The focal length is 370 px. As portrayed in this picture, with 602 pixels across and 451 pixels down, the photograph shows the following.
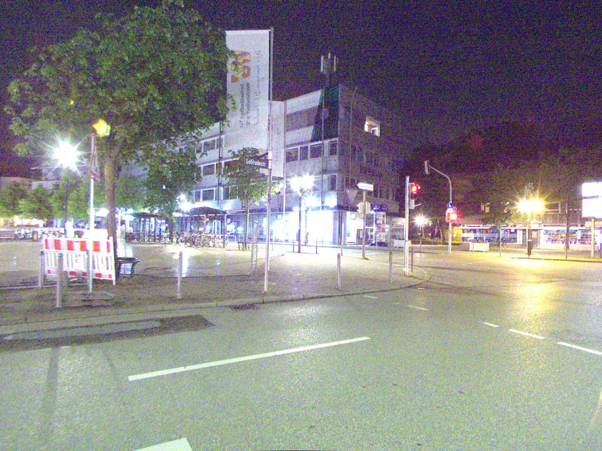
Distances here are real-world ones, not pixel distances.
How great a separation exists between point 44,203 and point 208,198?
3027 centimetres

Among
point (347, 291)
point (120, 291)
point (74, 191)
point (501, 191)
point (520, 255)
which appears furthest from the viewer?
point (74, 191)

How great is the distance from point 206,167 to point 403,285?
162ft

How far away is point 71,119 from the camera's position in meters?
8.68

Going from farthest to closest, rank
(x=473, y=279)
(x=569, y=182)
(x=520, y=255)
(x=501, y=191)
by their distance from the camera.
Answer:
1. (x=501, y=191)
2. (x=569, y=182)
3. (x=520, y=255)
4. (x=473, y=279)

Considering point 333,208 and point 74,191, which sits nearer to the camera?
point 333,208

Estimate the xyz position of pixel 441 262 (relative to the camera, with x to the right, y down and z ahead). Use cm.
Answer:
(702, 176, 1852)

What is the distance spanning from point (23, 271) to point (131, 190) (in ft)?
97.7

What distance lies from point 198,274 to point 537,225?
5087 centimetres

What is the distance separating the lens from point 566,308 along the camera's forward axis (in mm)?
7114

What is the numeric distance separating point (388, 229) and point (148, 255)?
3596cm

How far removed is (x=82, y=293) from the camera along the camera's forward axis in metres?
6.50

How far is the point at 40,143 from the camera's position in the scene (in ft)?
28.1

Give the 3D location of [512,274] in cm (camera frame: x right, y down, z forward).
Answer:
(779, 174, 1367)

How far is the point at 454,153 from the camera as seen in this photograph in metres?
73.4

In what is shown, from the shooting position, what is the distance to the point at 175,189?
30.0 metres

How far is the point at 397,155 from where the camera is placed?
1884 inches

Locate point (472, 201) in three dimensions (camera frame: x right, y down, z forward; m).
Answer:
(21.14, -2.82, 45.66)

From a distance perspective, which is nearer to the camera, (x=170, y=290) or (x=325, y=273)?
(x=170, y=290)

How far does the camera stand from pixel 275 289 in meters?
8.39

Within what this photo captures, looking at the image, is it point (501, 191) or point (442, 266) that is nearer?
point (442, 266)

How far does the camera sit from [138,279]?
30.2 ft

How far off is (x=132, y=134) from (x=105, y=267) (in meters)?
3.53
